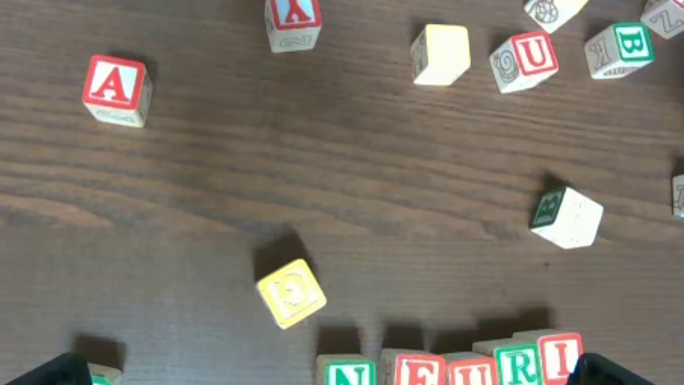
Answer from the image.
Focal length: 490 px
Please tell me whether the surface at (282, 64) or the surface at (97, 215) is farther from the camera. Of the two, the surface at (282, 64) and the surface at (97, 215), the farther is the surface at (282, 64).
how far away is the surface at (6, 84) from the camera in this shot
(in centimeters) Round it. As far as I can tell, the surface at (6, 84) is 29 centimetres from the camera.
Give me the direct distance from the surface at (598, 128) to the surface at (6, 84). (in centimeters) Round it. Measured point to point, the surface at (598, 128) and the surface at (6, 84) are 41 centimetres apart.
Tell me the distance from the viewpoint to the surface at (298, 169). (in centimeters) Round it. From the lens, the surface at (298, 169) is about 32 centimetres away.
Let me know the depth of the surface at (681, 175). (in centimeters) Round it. From where the picture was taken, the surface at (681, 175) is about 39 centimetres away.
